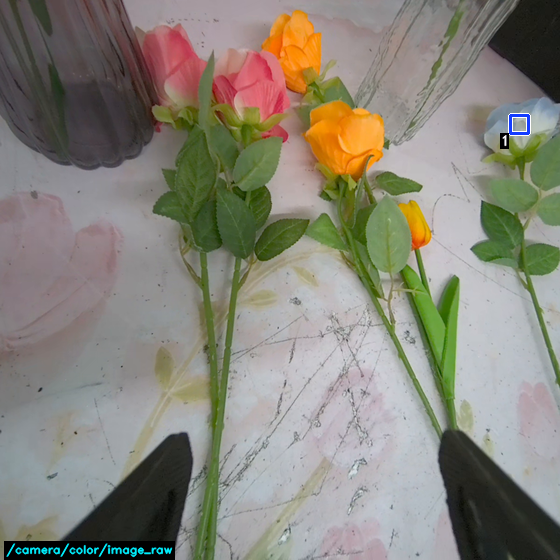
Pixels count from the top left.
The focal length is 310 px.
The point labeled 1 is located 40.0 cm from the end effector's fingertips.
